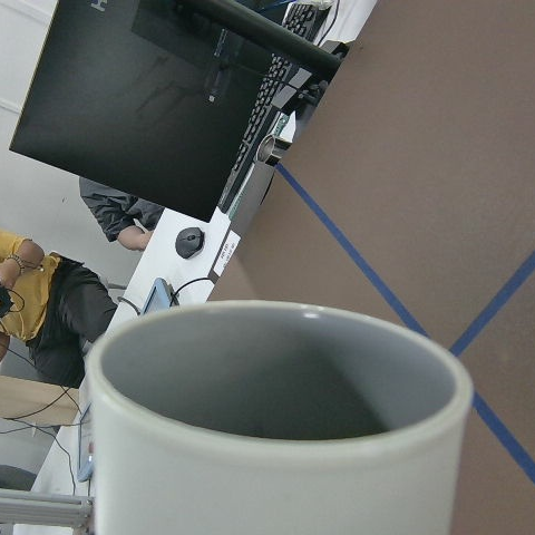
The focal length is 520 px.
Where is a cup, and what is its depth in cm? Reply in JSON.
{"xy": [250, 417], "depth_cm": 16.1}
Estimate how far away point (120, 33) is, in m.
0.70
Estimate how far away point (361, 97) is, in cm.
61.1
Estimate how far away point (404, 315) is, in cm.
46.3
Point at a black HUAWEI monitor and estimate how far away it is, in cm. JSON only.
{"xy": [143, 89], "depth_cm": 73.1}
